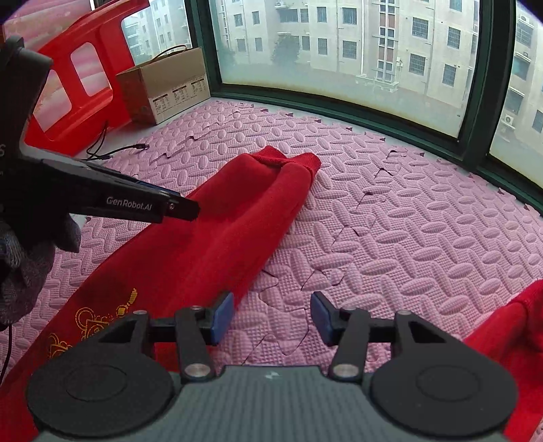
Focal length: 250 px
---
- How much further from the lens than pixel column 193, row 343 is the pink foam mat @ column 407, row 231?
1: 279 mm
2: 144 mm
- 2
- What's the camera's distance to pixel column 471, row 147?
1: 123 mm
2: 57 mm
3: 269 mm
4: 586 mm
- 3
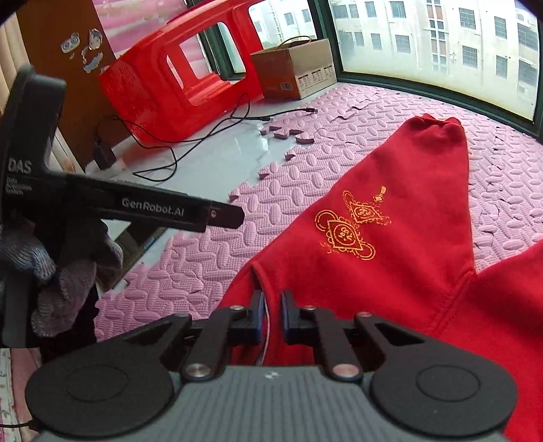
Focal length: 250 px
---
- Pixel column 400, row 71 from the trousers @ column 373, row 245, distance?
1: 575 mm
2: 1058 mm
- 1
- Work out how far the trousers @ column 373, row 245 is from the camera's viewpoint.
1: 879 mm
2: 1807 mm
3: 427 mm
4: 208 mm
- 4
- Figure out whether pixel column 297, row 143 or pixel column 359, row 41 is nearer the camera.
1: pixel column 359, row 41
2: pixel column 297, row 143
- 2
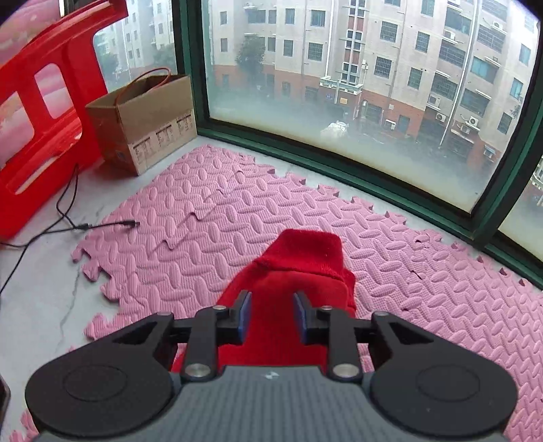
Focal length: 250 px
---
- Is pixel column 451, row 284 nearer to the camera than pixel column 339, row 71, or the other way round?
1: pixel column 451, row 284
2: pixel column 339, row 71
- 1
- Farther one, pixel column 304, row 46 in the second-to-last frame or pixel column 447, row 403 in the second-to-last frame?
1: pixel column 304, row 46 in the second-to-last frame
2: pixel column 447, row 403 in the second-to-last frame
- 1
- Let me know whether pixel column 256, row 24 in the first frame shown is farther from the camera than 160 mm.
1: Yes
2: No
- 1
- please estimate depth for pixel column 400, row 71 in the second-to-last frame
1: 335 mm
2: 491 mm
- 2
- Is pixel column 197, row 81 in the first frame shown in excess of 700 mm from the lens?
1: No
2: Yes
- 1
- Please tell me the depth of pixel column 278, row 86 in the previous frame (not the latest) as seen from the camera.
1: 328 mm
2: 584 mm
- 2
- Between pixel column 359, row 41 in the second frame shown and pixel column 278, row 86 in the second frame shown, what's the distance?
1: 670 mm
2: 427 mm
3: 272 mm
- 3
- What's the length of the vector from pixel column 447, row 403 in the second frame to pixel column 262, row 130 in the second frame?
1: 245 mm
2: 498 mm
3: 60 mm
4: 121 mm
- 2
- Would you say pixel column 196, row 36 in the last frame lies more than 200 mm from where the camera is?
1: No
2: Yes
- 2
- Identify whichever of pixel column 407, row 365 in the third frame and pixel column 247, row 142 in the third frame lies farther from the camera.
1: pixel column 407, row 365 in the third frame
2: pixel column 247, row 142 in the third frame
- 2
